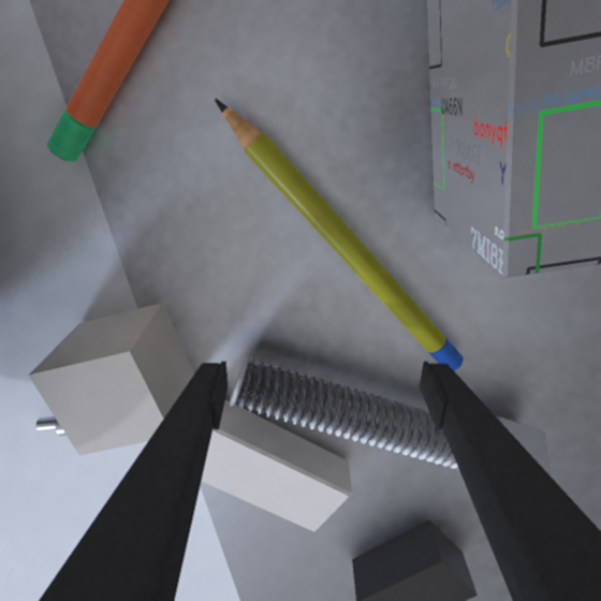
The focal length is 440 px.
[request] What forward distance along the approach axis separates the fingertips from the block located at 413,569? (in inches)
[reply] 0.5 inches
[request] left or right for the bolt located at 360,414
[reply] right
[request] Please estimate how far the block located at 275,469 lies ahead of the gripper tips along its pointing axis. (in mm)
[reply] 15 millimetres
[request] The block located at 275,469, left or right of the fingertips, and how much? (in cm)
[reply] left: 1.8 centimetres
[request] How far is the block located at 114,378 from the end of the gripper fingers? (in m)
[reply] 0.068 metres
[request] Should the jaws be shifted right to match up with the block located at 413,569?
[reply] yes
